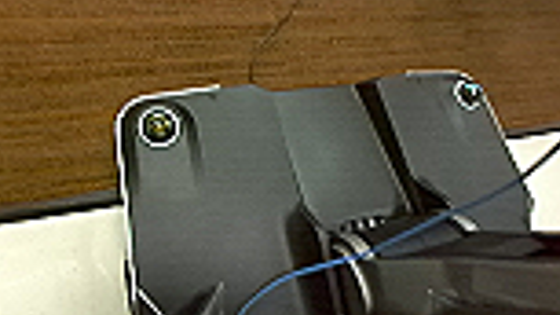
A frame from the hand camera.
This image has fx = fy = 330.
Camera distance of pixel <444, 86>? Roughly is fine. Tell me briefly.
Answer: 62 cm, roughly.
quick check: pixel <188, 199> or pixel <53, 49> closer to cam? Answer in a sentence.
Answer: Pixel <188, 199> is closer.
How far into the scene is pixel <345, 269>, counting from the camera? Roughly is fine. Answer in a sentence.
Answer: Its depth is about 38 cm.
